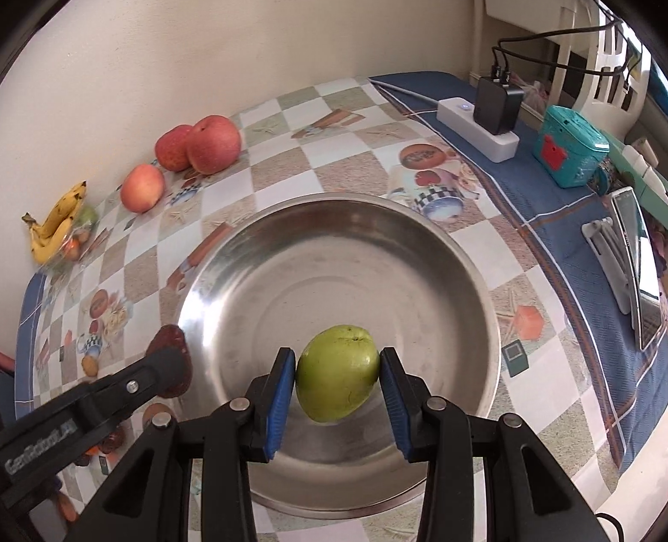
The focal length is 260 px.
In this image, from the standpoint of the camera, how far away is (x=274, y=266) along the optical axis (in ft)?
0.730

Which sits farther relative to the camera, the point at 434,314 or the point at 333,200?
the point at 333,200

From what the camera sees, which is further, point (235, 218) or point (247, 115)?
point (247, 115)

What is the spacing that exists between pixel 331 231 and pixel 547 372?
0.705 ft

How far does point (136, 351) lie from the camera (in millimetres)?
209

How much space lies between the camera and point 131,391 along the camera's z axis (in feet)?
0.259

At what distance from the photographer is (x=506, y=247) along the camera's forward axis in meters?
0.197

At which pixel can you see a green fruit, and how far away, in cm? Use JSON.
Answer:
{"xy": [338, 372], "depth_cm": 10.3}

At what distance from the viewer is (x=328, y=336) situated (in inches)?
4.44

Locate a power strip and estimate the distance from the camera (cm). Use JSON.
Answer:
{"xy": [477, 130], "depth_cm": 24.9}

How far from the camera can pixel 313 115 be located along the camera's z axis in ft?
1.116

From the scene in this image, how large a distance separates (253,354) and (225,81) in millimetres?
430

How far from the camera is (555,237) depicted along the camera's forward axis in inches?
7.46

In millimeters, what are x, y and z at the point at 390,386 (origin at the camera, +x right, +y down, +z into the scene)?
(22, 44, 93)

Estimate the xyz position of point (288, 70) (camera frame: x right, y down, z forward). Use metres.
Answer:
(-0.078, -0.350, 0.353)

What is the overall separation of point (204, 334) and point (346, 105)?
1.169ft

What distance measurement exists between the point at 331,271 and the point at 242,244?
7.9 cm

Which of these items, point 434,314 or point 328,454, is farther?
point 434,314

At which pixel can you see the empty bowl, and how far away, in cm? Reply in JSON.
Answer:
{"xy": [267, 259], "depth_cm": 22.5}

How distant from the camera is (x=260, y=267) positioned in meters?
0.224
